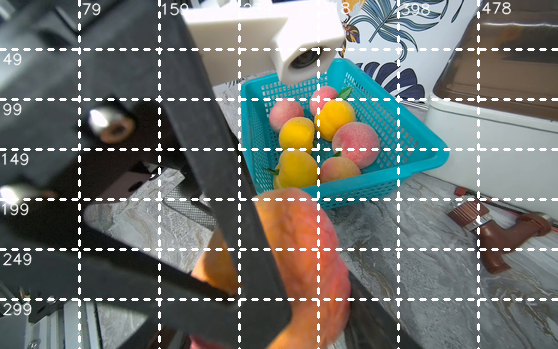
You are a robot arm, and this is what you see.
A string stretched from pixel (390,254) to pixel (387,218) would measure 54 millimetres.
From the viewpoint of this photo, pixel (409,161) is 289 millimetres away.
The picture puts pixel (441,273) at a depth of 248 millimetres.
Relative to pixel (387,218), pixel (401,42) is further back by 142 millimetres.
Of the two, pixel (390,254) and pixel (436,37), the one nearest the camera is pixel (390,254).
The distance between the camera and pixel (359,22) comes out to 491 millimetres.
